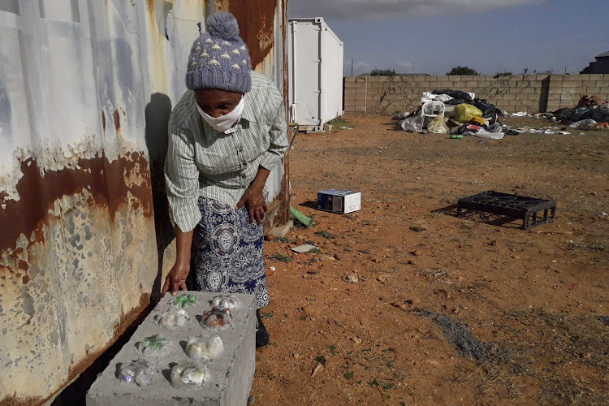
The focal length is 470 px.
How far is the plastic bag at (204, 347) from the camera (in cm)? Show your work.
Edge pixels: (185, 349), (223, 346)
True size ~ 14.3 cm
Size in the image = sqrt((223 - 185)**2 + (349 - 346)**2) = 38 px
Distance = focal length * true size / size in the image = 470 * 14.3 / 38 = 176.9 cm
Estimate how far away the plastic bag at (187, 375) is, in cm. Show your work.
Edge pixels: (169, 378), (209, 371)
True size ~ 13.8 cm
Size in the image = sqrt((209 - 169)**2 + (378 - 371)**2) = 41 px
Distance = focal length * true size / size in the image = 470 * 13.8 / 41 = 158.2 cm
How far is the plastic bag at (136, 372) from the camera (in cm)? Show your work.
Edge pixels: (116, 372), (155, 372)
True size ~ 13.3 cm
Size in the image = 155 - 116 = 39 px
Distance = focal length * true size / size in the image = 470 * 13.3 / 39 = 160.3 cm
